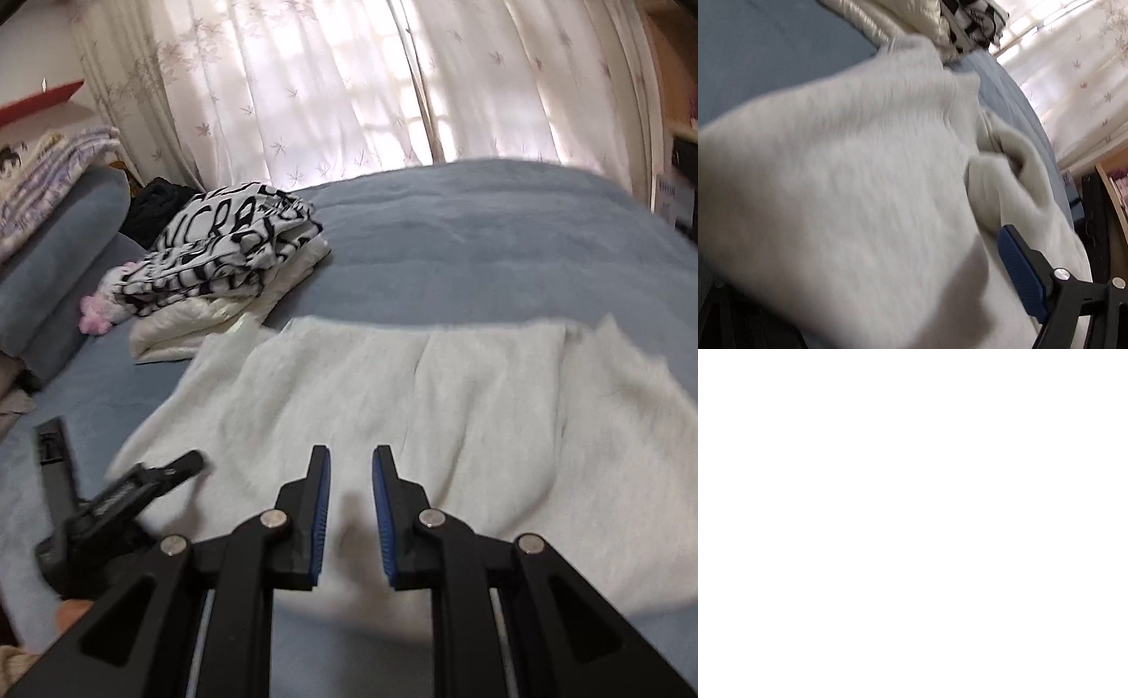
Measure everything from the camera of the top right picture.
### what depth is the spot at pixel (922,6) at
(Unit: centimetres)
It's about 18.6 centimetres away.

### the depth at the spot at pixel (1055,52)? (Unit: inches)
Roughly 35.2 inches from the viewpoint.

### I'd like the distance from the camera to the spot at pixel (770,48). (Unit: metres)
Roughly 0.122 metres.

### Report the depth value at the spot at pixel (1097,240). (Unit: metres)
About 0.800 metres from the camera.

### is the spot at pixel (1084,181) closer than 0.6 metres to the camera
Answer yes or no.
no

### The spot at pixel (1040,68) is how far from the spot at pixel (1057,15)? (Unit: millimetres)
That's roughly 338 millimetres.

